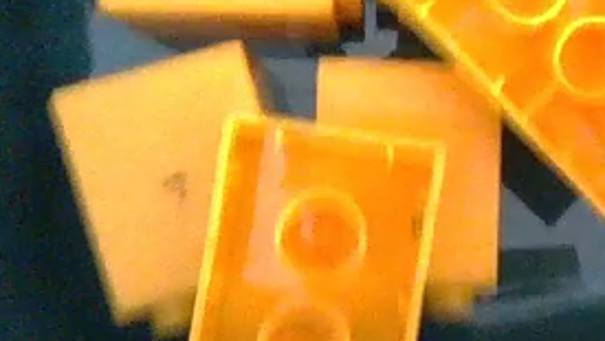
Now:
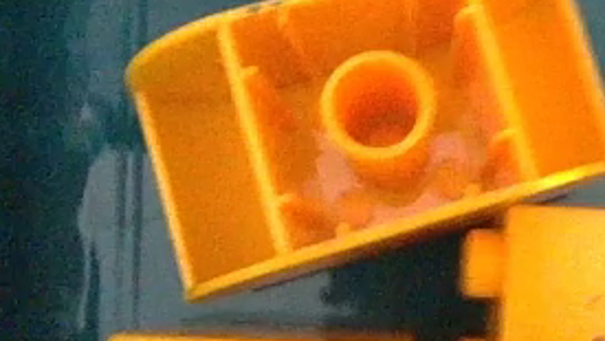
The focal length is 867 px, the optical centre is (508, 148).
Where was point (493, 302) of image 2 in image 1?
out of view
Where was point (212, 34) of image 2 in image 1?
out of view
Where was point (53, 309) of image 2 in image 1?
out of view
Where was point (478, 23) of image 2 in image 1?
out of view
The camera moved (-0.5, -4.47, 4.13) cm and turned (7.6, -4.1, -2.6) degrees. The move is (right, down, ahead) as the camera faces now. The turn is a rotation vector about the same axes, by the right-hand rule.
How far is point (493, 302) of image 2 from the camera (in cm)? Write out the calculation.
Same point in image 1: out of view, so can't triangulate
Depth ≈ 11.8 cm
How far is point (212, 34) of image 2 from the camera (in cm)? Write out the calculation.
Same point in image 1: out of view, so can't triangulate
Depth ≈ 10.3 cm
